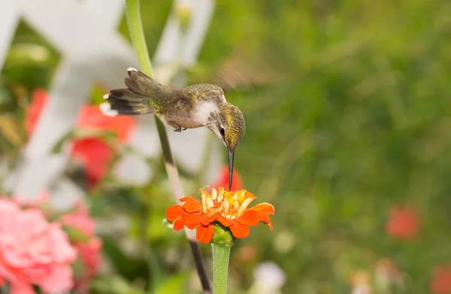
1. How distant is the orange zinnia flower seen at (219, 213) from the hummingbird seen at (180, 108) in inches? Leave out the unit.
2
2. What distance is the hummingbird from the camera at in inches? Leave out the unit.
18
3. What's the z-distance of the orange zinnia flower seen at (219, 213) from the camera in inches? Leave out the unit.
17
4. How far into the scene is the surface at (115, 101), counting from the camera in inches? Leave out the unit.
18
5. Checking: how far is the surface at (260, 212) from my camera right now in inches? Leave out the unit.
17
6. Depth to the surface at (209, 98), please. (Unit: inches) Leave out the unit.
18
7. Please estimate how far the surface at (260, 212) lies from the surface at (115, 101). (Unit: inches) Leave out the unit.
3
